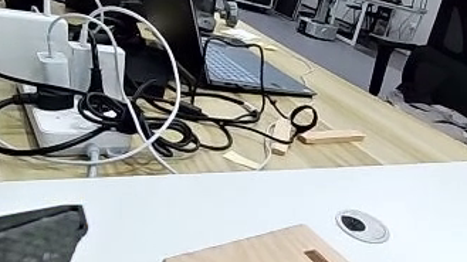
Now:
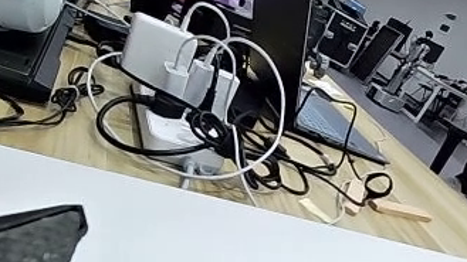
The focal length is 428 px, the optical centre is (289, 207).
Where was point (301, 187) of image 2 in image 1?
[224, 142]
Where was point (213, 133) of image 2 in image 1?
[110, 113]
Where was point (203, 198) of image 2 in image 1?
[117, 181]
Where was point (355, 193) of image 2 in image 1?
[282, 132]
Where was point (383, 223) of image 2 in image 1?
[316, 153]
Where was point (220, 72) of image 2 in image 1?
[100, 48]
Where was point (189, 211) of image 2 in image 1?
[105, 197]
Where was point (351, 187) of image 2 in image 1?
[277, 128]
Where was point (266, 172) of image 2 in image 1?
[179, 136]
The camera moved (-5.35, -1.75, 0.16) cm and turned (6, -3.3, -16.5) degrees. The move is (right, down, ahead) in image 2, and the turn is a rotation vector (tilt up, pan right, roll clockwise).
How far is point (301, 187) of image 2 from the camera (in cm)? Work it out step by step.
In image 1: (224, 142)
Lens distortion: small
With the camera's turn undone = (224, 142) rotated by (-6, 3.3, 16.5) degrees = (264, 175)
Shift in x = 264 - 301 = -37 px
Pixels from centre = 264 - 289 = -25 px
Depth = (focal length · move right - pixels from centre · move ahead) / shift = (428 · (-5.35) - (-25) · 0.16) / (-37) = (-2289.8 - (-4)) / (-37) = -2285.8 / (-37) = 61.8 cm
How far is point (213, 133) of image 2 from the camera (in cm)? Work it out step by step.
In image 1: (110, 113)
Lens distortion: small
With the camera's turn undone = (110, 113) rotated by (-6, 3.3, 16.5) degrees = (168, 119)
Shift in x = 168 - 213 = -45 px
Pixels from centre = 168 - 289 = -121 px
Depth = (focal length · move right - pixels from centre · move ahead) / shift = (428 · (-5.35) - (-121) · 0.16) / (-45) = (-2289.8 - (-19.36)) / (-45) = -2270.44 / (-45) = 50.5 cm
